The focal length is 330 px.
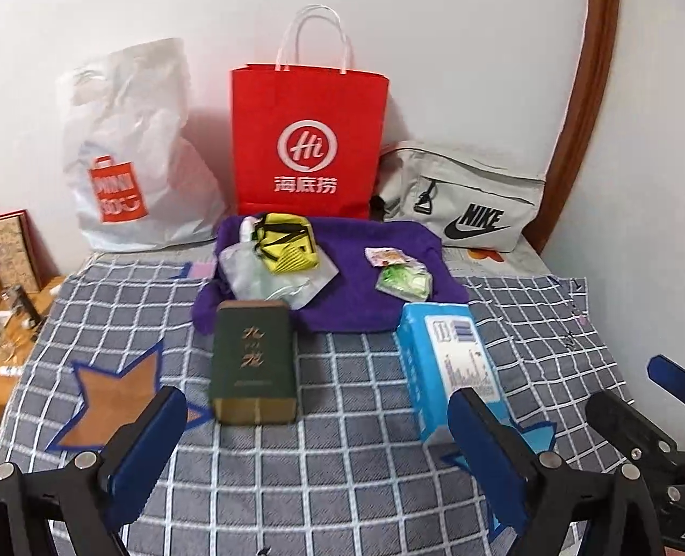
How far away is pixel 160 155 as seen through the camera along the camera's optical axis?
0.357m

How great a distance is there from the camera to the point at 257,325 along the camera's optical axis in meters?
0.320

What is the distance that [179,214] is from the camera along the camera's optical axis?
0.438 metres

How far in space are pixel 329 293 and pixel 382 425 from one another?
0.646 ft

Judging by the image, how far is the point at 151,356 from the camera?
0.333 metres

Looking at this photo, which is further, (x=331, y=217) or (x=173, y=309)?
(x=331, y=217)

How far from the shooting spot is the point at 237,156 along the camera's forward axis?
18.28 inches

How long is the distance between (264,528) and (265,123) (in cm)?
49.3

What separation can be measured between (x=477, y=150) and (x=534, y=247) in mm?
330

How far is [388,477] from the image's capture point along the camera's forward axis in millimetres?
275

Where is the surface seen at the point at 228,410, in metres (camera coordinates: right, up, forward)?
(-0.102, -0.120, 0.270)

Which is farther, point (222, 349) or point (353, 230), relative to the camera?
point (353, 230)

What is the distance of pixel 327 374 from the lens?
14.16 inches

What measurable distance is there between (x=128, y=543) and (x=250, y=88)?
1.813ft

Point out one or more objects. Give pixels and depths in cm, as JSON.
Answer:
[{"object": "green packet", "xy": [404, 280], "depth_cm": 46.0}, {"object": "cover", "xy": [323, 489], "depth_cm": 25.9}, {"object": "grey Nike bag", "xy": [468, 199], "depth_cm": 54.1}, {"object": "fruit-print sachet", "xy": [385, 256], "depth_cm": 48.9}, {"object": "blue box", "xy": [452, 355], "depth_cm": 33.1}, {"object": "yellow pouch", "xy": [286, 248], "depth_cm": 38.8}]

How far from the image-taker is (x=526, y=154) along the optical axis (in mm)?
651

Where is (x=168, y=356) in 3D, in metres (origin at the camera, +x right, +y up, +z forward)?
(-0.198, -0.089, 0.333)
